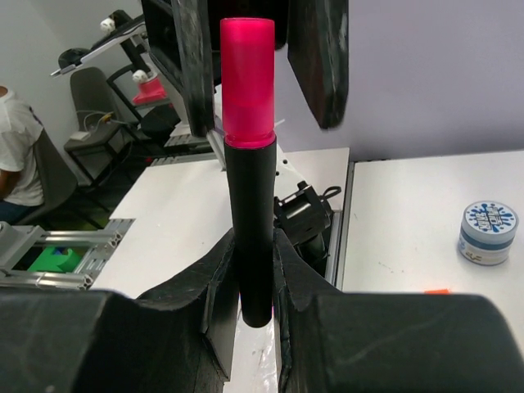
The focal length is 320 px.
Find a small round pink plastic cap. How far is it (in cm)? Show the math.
Pixel: (246, 37)
Endpoints: (247, 18), (247, 148)
Span in the image = 148 - 18 = 130 px
Physical span: about 3.4 cm
Distance = focal length * physical span / span in the image = 320 * 3.4 / 130 = 8.4 cm
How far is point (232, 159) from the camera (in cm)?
9.8
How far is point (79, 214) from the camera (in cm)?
211.4
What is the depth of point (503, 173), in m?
0.567
